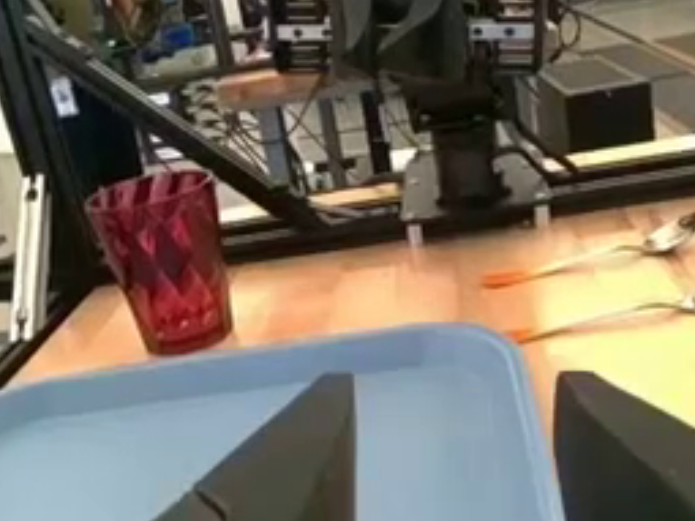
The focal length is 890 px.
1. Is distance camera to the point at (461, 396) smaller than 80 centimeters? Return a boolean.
true
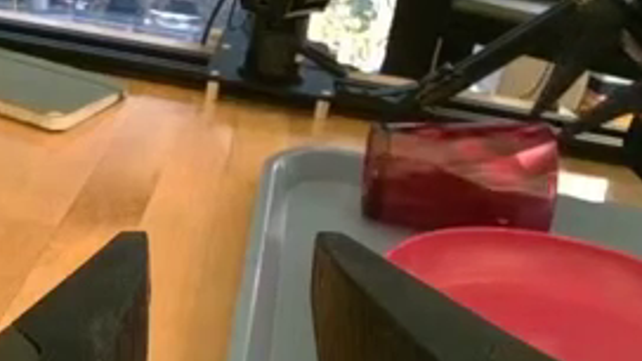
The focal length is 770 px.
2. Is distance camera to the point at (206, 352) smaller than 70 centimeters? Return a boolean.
true
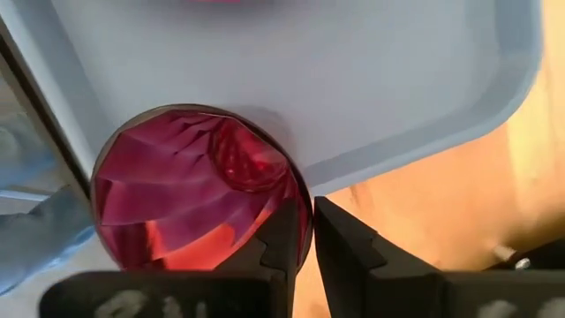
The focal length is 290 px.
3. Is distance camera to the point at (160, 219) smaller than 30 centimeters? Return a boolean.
true
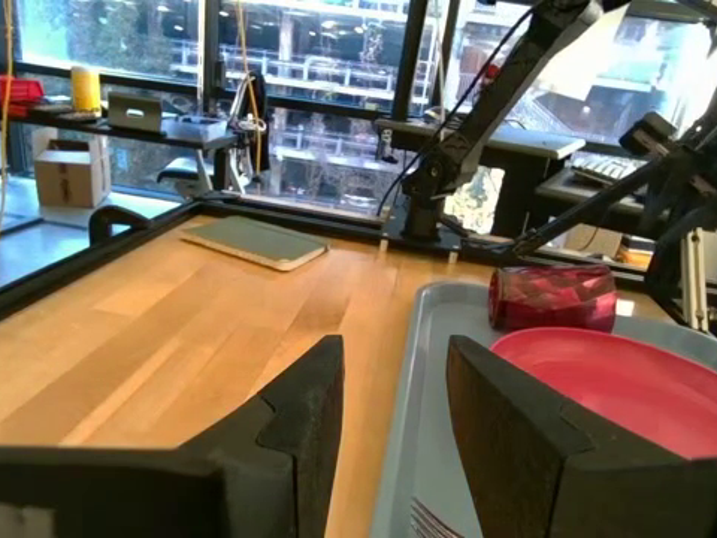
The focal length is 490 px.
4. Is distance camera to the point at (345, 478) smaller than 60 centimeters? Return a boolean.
true
